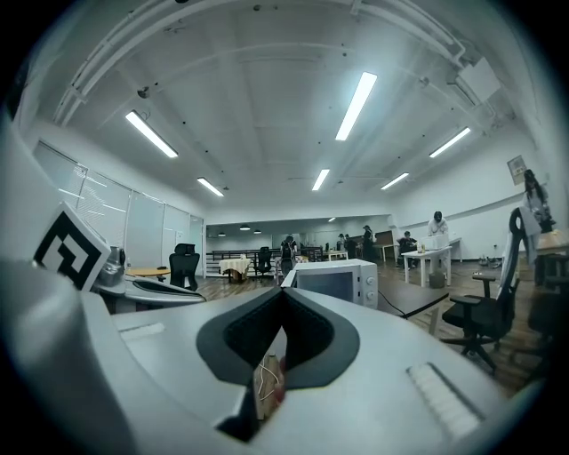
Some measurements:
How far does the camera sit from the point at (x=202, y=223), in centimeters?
510.6 centimeters
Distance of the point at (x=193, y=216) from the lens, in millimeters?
4503 millimeters
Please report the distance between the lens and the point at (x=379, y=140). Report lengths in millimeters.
2708 millimeters
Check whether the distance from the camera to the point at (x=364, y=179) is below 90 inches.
no
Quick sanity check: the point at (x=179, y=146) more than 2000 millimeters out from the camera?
yes
